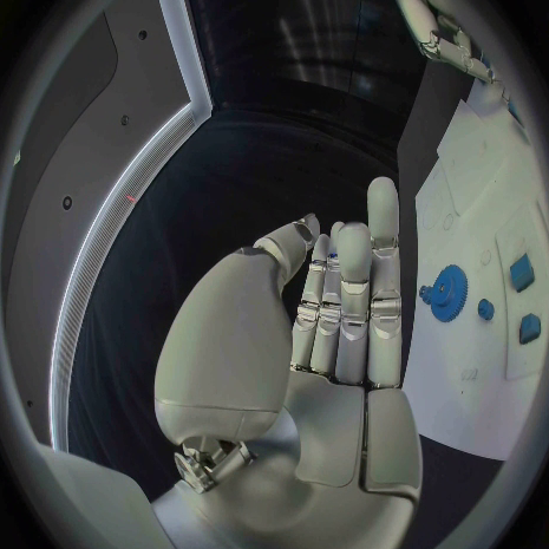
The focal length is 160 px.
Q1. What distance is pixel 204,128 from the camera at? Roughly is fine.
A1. 107 centimeters

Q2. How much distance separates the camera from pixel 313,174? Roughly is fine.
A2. 71 centimeters

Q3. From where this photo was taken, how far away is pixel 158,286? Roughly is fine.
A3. 71 centimeters

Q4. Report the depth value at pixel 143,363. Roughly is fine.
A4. 61 centimeters

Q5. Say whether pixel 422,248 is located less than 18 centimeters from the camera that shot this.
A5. No

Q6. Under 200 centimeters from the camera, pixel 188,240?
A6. Yes

